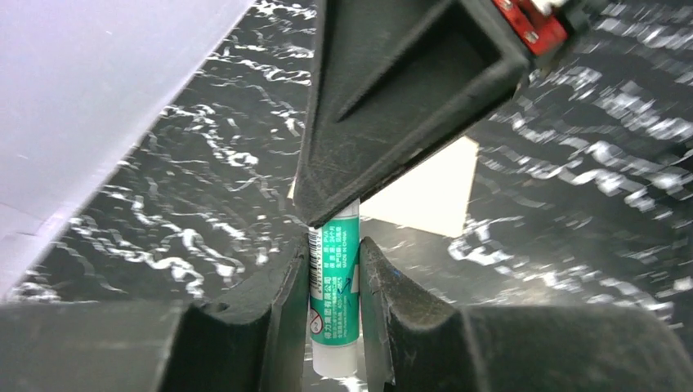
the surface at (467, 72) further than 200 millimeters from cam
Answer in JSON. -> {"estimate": false}
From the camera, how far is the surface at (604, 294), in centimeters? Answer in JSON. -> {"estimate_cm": 36.9}
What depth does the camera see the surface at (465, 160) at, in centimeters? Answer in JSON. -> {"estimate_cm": 45.3}
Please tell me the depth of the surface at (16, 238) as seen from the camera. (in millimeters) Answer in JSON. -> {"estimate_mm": 473}
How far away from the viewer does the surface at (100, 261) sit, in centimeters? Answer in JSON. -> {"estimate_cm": 46.9}
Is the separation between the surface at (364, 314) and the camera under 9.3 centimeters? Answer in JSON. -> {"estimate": false}
